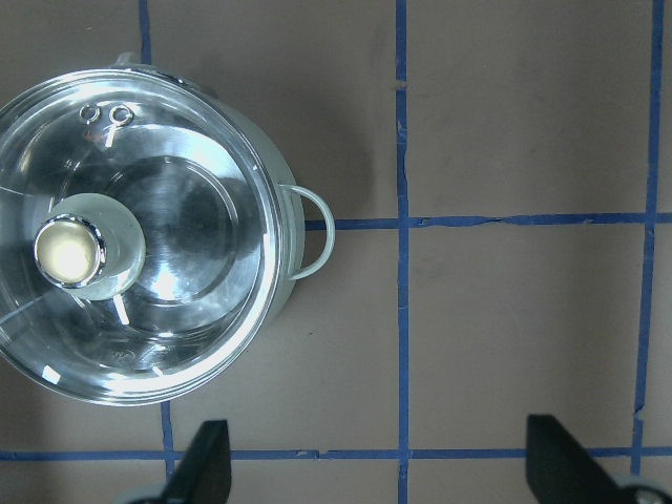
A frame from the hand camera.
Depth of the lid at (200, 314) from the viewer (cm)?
40.0 centimetres
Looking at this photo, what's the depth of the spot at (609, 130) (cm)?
45.0 centimetres
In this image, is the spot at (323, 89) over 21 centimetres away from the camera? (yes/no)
yes
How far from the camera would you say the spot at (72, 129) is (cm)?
37.2 centimetres
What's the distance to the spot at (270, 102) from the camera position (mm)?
459 millimetres
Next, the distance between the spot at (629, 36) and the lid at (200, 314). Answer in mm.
456 millimetres
